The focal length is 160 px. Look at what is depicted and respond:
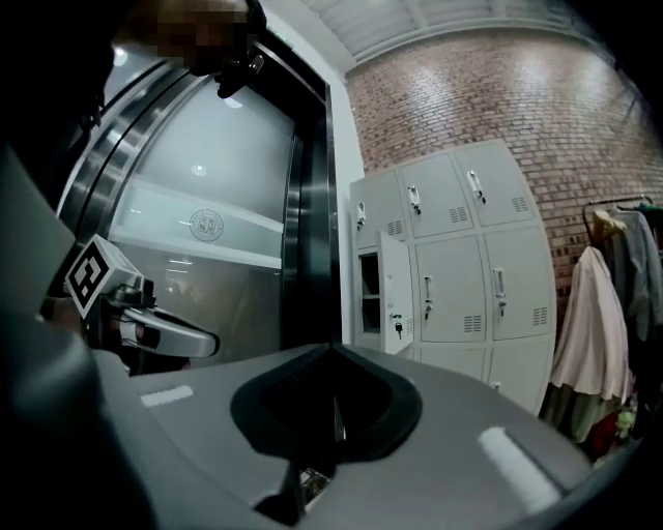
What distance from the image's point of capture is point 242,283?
1.907ft

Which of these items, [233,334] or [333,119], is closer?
[233,334]

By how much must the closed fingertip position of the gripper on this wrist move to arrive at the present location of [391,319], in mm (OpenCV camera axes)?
(196, 128, 363)

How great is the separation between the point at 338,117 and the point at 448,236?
4.938 ft

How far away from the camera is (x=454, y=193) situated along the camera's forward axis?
58.6 centimetres

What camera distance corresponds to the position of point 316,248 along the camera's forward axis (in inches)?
29.94

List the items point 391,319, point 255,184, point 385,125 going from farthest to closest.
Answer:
point 385,125 → point 255,184 → point 391,319

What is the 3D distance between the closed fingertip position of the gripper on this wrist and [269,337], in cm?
65.7

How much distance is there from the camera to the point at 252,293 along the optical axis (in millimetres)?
607

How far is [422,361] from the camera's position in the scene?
553mm

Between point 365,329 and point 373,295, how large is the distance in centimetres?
18.8

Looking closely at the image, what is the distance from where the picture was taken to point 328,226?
0.740 m

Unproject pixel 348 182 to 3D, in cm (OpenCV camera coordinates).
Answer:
(11.7, -57.7, 104.4)

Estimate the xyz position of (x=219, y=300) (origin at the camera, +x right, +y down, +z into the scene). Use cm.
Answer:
(-41.6, 13.8, 49.5)

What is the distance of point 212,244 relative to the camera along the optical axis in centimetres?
50.3

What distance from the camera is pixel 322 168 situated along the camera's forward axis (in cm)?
84.7

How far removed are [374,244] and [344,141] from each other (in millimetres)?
1054

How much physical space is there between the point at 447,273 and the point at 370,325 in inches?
18.74

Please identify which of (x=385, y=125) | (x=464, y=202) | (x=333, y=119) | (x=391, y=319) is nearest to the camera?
(x=391, y=319)

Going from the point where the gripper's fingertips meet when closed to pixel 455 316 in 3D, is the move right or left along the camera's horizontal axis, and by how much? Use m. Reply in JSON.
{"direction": "right", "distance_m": 0.503}

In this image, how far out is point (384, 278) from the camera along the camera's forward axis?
18.65 inches

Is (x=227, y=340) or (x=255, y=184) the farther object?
(x=255, y=184)

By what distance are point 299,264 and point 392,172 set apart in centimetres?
73.5

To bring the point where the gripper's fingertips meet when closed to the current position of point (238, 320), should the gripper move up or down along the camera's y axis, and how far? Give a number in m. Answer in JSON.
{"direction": "down", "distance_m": 0.172}

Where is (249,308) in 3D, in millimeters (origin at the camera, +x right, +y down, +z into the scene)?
(-341, 188, 586)

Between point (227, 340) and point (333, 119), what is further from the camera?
point (333, 119)

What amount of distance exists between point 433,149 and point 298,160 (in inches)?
46.84
